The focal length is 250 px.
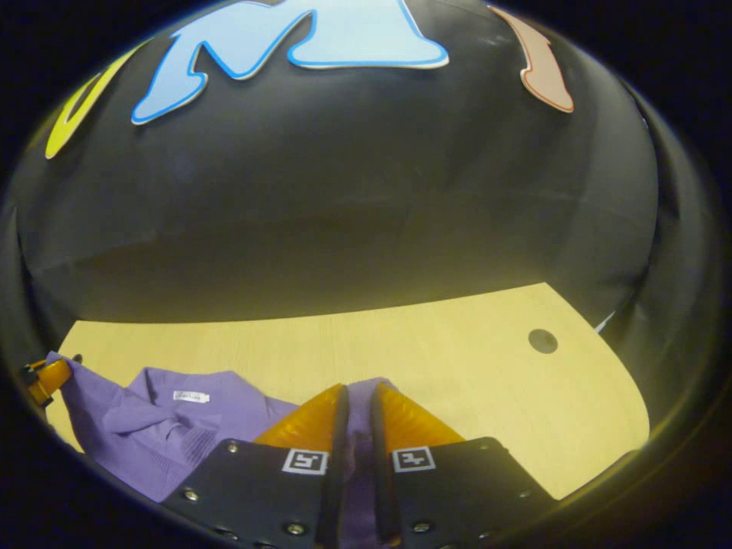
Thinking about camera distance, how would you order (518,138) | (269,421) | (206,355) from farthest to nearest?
(206,355)
(518,138)
(269,421)

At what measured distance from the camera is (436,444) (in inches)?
2.82

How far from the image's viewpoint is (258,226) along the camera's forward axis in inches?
9.11

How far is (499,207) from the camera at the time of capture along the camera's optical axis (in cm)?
26.6

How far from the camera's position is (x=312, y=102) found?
0.16m

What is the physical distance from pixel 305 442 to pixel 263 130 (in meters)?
0.25

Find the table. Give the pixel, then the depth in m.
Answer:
(447,359), 0.262 m

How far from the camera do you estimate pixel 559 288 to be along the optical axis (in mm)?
381

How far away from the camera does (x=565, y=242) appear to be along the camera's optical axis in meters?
0.33

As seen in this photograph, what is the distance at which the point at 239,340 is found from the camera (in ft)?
0.94

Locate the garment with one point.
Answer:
[172, 427]

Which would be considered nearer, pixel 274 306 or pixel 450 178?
pixel 450 178

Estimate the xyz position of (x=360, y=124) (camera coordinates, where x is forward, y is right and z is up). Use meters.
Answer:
(0.183, -0.004, 0.154)

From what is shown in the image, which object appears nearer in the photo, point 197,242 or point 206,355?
point 197,242

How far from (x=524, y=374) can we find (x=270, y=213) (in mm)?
356

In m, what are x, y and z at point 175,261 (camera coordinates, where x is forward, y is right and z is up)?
(0.234, -0.233, 0.020)

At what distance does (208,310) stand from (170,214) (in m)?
0.16

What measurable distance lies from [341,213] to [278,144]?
10.1 cm

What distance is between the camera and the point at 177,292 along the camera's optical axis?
10.27 inches
